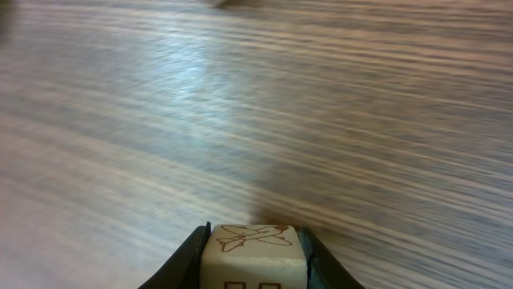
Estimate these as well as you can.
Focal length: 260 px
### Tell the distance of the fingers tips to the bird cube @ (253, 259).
25 mm from the fingertips.

